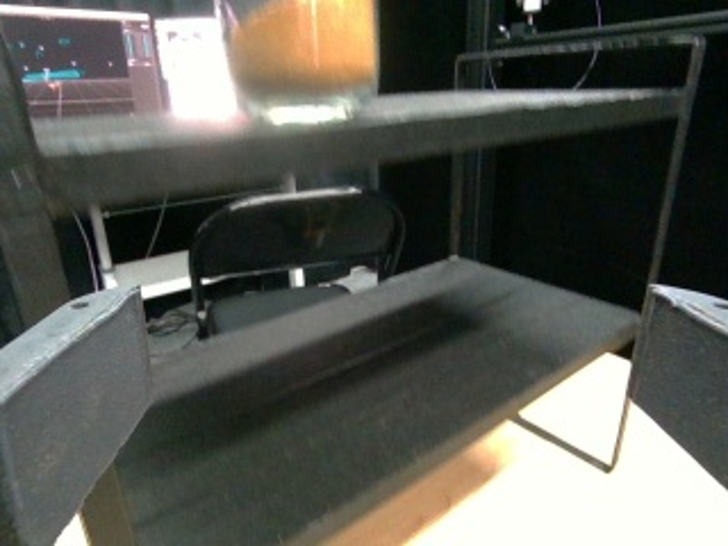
camera distance: the spot at pixel x=640, y=449 less than the spot at pixel x=565, y=274? (yes/no)
=> yes
What's farther from the viewpoint: the spot at pixel x=638, y=196 or the spot at pixel x=196, y=48?
=> Looks like the spot at pixel x=196, y=48.
What's the range from the camera to the spot at pixel x=706, y=210?
=> Somewhere near 1.09 meters.
When you look at this photo, can you tell me which of the two, the spot at pixel x=528, y=210 or the spot at pixel x=615, y=230, is positioned farther away from the camera that took it?
=> The farther one is the spot at pixel x=528, y=210.
Find the distance between the spot at pixel x=196, y=48 and the spot at pixel x=640, y=449.
=> I get 1.63 meters.
